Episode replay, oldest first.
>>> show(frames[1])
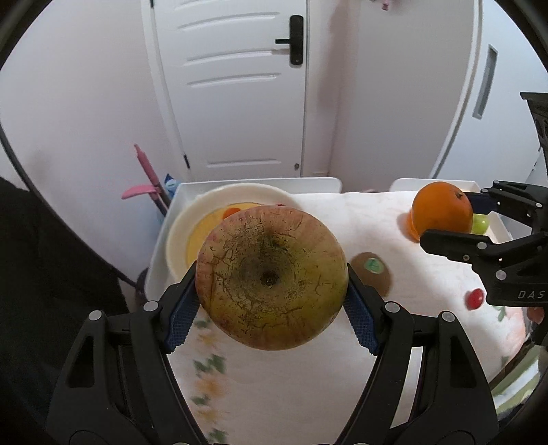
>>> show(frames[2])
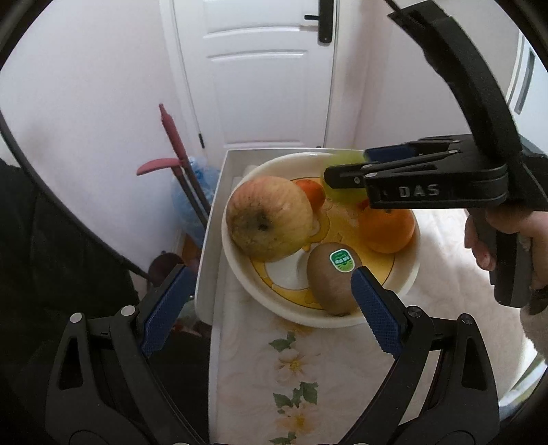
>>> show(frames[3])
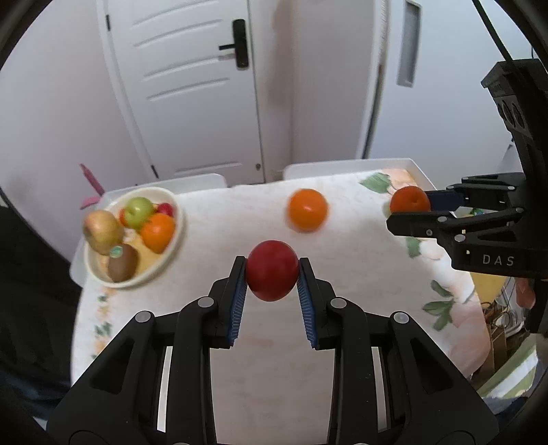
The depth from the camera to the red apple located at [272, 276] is 10.0 cm.
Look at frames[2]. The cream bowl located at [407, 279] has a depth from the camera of 14.9 cm.
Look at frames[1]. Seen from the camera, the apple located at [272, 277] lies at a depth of 8.0 cm.
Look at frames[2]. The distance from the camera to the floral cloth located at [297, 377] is 13.1 cm.
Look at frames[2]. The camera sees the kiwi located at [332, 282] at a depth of 14.3 cm.
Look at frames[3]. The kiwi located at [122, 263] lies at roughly 23.0 cm from the camera.
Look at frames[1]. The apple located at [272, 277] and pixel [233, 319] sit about 2.3 cm from each other.
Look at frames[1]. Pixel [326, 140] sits 120.6 cm from the camera.
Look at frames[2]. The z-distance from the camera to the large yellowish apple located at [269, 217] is 15.0 cm.
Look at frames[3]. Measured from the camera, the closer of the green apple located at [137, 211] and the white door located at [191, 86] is the green apple.
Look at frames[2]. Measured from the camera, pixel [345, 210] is 22.7 cm away.
